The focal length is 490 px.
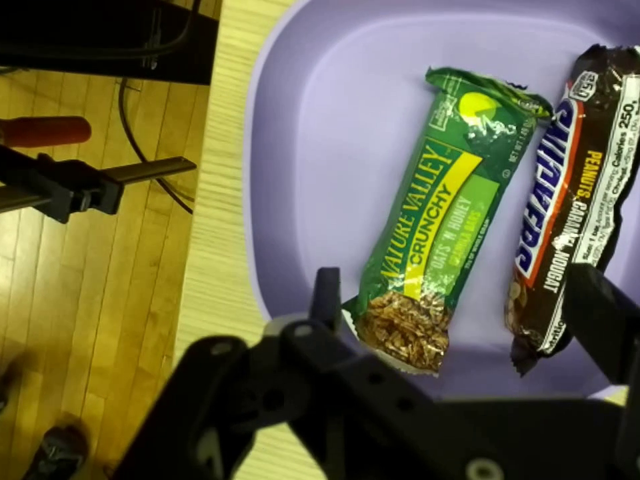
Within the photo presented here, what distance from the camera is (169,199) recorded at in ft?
3.64

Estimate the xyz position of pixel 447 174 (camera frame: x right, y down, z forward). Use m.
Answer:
(0.052, -0.027, 0.197)

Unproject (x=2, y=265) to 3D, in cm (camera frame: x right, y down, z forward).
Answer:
(-76.8, 6.3, 126.2)

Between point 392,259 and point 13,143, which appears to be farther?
point 13,143

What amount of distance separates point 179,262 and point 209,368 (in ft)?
3.51

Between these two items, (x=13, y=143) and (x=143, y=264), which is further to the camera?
(x=143, y=264)

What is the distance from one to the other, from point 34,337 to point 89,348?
0.15m

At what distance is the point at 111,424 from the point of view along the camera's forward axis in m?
1.30

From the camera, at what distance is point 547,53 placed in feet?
0.65

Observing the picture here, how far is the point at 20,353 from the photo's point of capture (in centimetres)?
131.1

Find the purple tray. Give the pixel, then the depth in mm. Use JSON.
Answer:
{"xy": [278, 167], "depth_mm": 230}

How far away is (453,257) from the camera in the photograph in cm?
20.3

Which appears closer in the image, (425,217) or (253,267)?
(425,217)

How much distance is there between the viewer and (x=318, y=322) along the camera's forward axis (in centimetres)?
12.6

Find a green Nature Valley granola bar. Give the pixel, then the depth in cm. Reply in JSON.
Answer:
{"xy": [429, 213], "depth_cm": 20.2}

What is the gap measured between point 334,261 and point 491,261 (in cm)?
7.5

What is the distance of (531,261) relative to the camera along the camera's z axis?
19.8 cm

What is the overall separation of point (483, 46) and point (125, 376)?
1.25 m

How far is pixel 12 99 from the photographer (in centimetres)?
114.8
